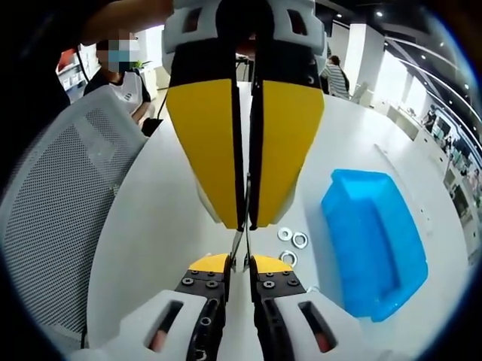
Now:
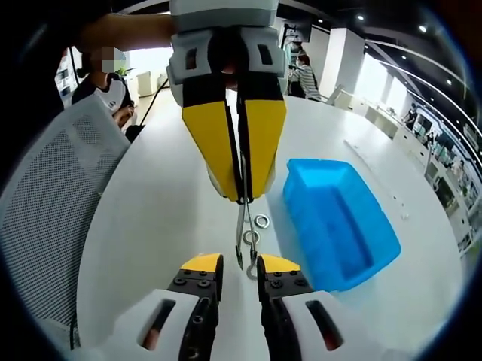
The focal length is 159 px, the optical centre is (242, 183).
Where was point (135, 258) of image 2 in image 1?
[151, 278]
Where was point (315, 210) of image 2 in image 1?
[363, 235]
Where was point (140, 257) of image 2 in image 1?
[158, 278]
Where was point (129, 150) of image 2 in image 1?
[146, 145]
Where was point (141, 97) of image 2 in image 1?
[159, 89]
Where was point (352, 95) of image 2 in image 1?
[373, 93]
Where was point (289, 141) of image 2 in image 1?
[323, 142]
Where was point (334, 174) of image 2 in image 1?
[373, 187]
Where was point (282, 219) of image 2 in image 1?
[321, 237]
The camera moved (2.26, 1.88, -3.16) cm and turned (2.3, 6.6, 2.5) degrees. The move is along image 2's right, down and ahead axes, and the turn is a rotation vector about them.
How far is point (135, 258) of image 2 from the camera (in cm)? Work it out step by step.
Match in image 1: (151, 278)
Lens distortion: too large to triangulate
Estimated depth ≈ 13.4 cm
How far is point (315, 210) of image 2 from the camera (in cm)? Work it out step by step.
Match in image 1: (363, 235)
Lens distortion: too large to triangulate
Estimated depth ≈ 14.6 cm
